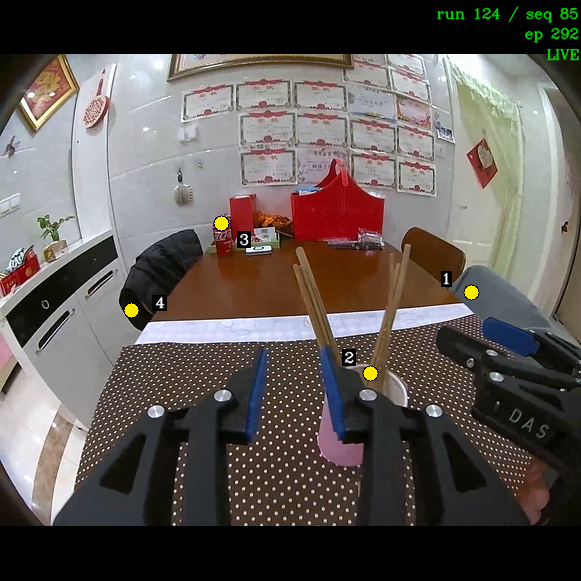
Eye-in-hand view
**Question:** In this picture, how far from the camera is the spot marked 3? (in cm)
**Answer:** 82.6 centimetres

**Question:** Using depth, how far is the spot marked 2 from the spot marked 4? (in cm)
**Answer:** 66.7 centimetres

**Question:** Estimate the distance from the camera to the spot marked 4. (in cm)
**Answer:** 55.5 centimetres

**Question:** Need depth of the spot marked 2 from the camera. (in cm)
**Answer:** 20.8 centimetres

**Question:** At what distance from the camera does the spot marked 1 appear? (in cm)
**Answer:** 55.1 centimetres

